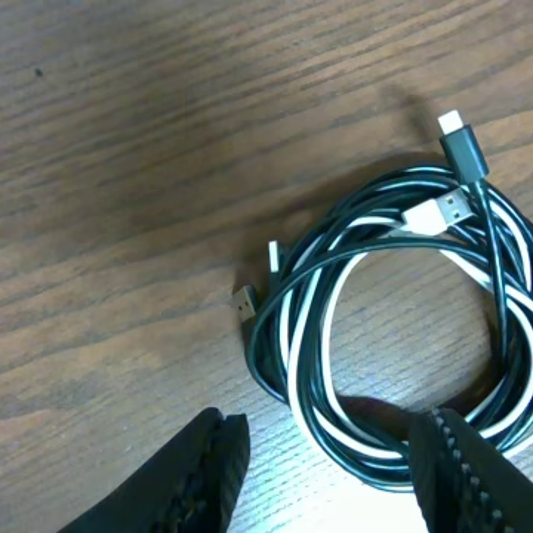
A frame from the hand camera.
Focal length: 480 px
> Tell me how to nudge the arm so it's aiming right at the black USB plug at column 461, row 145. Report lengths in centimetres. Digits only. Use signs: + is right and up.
4.9, 3.4
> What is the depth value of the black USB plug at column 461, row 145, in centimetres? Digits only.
17.8
